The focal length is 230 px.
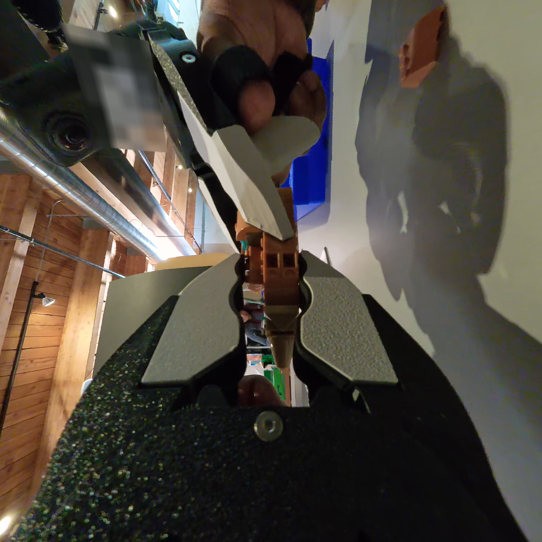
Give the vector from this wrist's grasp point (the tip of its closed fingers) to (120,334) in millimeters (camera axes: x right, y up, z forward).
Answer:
(-416, -185, 487)

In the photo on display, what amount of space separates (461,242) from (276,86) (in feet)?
0.391

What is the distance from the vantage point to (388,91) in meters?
0.171

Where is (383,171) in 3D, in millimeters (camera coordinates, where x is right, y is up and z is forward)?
(87, 77, 176)

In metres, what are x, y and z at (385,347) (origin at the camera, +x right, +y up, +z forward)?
(0.036, -0.024, 0.072)

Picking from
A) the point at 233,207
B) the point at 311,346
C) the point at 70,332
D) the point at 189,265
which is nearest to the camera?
the point at 311,346

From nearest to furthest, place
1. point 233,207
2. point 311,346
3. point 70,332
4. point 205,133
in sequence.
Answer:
point 311,346 → point 205,133 → point 233,207 → point 70,332

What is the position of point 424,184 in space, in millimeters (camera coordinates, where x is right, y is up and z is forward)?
(91, 51, 135)

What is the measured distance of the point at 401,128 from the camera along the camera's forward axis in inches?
6.08

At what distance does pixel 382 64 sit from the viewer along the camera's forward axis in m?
0.177

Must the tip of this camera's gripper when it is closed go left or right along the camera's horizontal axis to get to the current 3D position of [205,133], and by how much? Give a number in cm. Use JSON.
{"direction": "left", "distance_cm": 2.9}

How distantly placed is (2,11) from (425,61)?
270.3 cm

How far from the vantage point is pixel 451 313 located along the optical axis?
0.117 m

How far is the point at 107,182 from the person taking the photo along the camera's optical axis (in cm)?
298.3

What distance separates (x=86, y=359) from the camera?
2972mm

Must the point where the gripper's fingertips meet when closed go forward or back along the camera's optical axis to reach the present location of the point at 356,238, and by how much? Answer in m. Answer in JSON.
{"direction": "forward", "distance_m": 0.078}

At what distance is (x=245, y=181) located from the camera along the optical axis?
99 millimetres

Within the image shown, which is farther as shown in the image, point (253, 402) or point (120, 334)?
point (120, 334)

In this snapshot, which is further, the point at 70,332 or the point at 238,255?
the point at 70,332

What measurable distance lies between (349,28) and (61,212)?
13.338ft

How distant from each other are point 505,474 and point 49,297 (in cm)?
399.4

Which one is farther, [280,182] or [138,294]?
[138,294]

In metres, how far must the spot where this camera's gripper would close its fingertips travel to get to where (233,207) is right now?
0.049

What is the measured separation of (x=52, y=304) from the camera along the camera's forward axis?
9.495 ft

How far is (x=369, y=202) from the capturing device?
19.8 cm

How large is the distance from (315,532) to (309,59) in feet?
0.707

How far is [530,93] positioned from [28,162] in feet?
9.175
